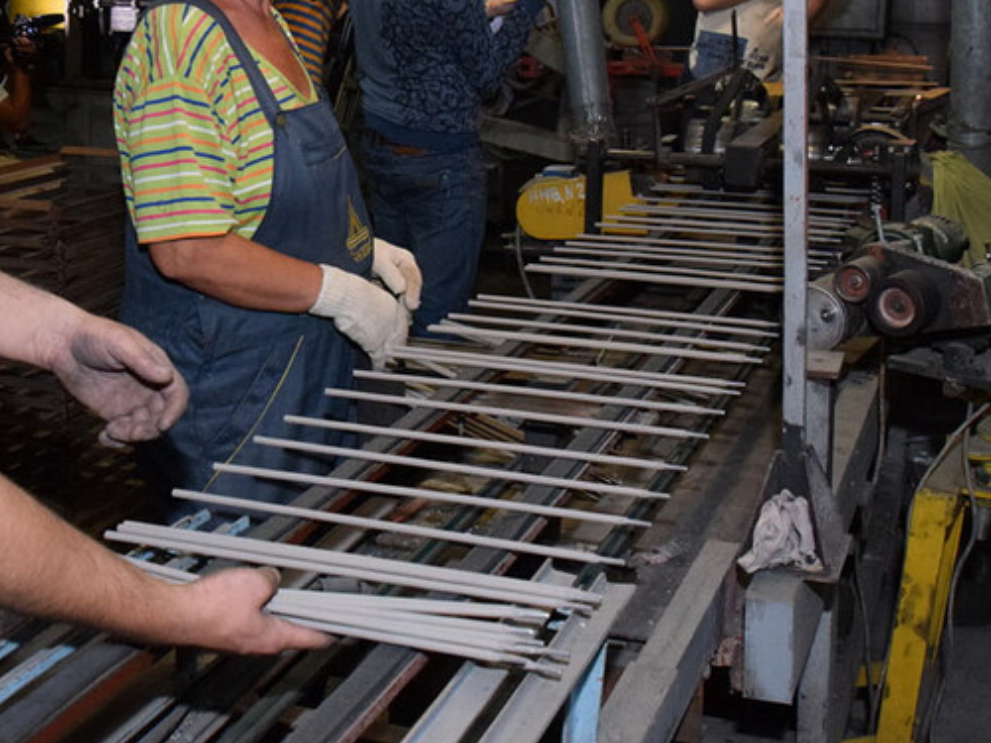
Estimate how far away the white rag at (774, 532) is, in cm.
168.6
